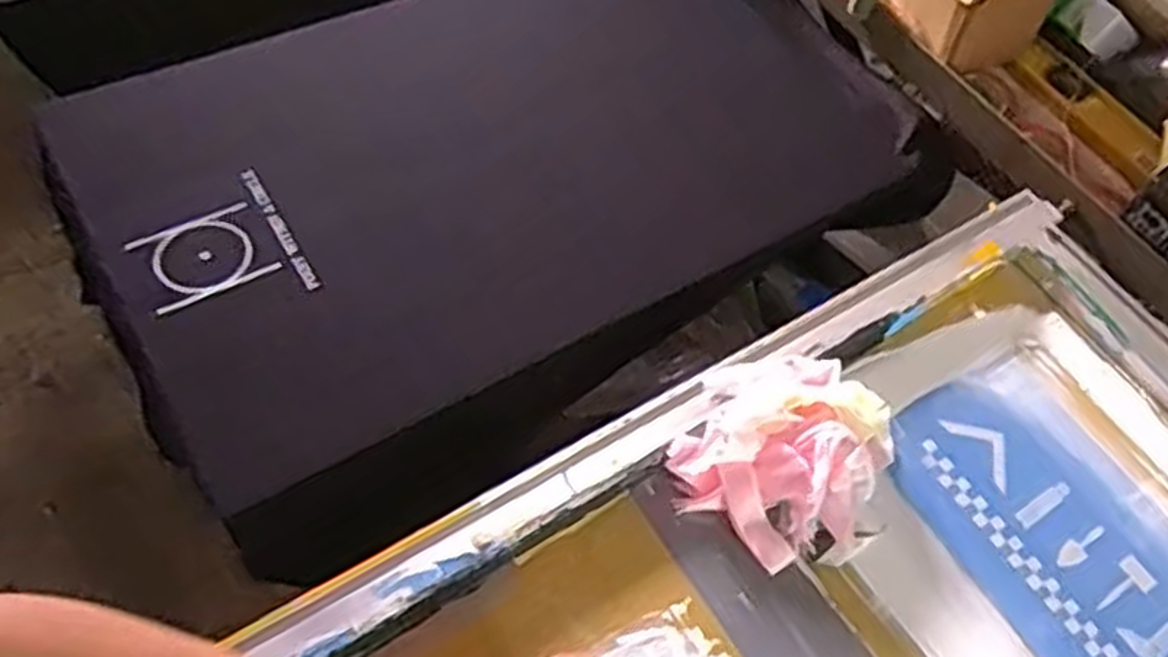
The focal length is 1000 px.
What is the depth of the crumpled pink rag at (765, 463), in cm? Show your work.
Edge pixels: (665, 461), (893, 461)
Actual size ≈ 15.7 cm
Size in pixels = 893 − 665 = 228 px
Depth = focal length × actual size / size in pixels = 1000 × 15.7 / 228 = 68.9 cm
